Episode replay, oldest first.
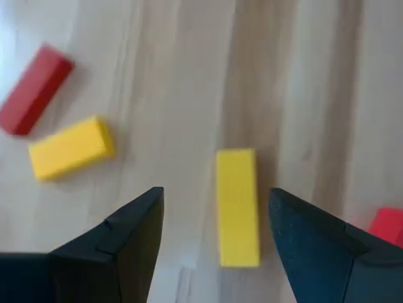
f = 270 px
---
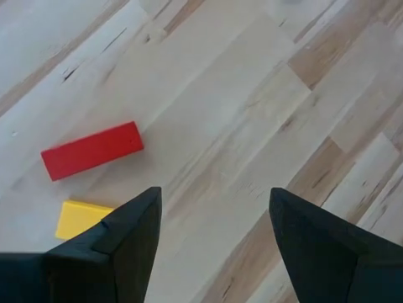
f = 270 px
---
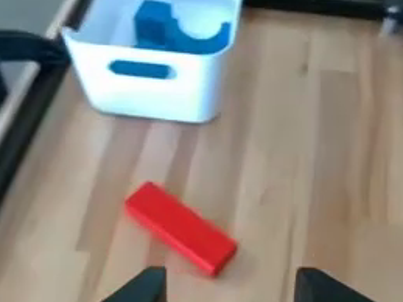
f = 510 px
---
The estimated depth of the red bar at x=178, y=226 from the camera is 0.38 meters.
